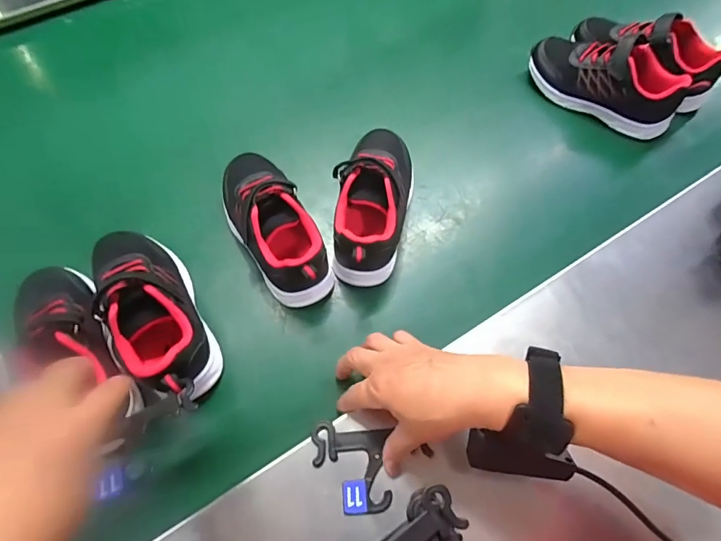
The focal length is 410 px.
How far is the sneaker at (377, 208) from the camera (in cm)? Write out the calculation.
Edges: (375, 129), (374, 286)
Physical size parallel to the image plane ≈ 17.1 cm
Size in pixels = √((375 - 374)² + (286 - 129)²) = 157 px
Distance = focal length × physical size / size in pixels = 410 × 17.1 / 157 = 44.7 cm
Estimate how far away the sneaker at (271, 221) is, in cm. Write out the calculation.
Edges: (235, 157), (315, 304)
Physical size parallel to the image plane ≈ 17.8 cm
Size in pixels = √((315 - 235)² + (304 - 157)²) = 167 px
Distance = focal length × physical size / size in pixels = 410 × 17.8 / 167 = 43.7 cm
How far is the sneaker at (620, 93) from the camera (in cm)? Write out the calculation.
Edges: (538, 42), (680, 105)
Physical size parallel to the image plane ≈ 20.2 cm
Size in pixels = √((680 - 538)² + (105 - 42)²) = 155 px
Distance = focal length × physical size / size in pixels = 410 × 20.2 / 155 = 53.4 cm
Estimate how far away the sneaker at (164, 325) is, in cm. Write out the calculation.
Edges: (117, 231), (189, 400)
Physical size parallel to the image plane ≈ 18.0 cm
Size in pixels = √((189 - 117)² + (400 - 231)²) = 184 px
Distance = focal length × physical size / size in pixels = 410 × 18.0 / 184 = 40.1 cm
